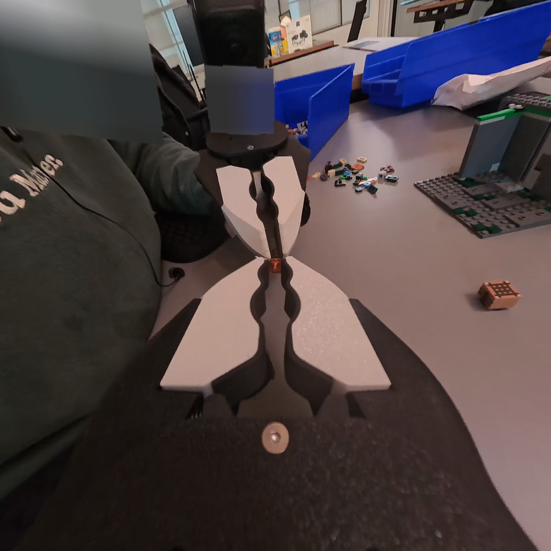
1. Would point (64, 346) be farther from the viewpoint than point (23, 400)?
yes
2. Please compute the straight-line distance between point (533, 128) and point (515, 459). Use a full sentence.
The vector from point (533, 128) to point (515, 459) has a length of 29.9 centimeters.
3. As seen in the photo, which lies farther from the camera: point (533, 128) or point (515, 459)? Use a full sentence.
When point (533, 128) and point (515, 459) are compared by camera distance, the farther is point (533, 128).
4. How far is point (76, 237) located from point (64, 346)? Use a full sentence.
The vector from point (76, 237) to point (64, 346) has a length of 9.0 centimeters.
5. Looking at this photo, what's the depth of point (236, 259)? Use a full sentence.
From where the picture was taken, point (236, 259) is about 29.2 centimeters away.
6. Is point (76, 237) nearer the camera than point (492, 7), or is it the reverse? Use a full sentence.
Between point (76, 237) and point (492, 7), the lens is nearest to point (76, 237).
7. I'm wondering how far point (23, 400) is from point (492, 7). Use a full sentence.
The distance from point (492, 7) to point (23, 400) is 393.1 centimeters.
